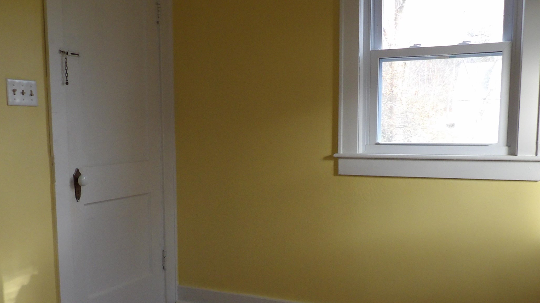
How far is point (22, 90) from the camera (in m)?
2.447
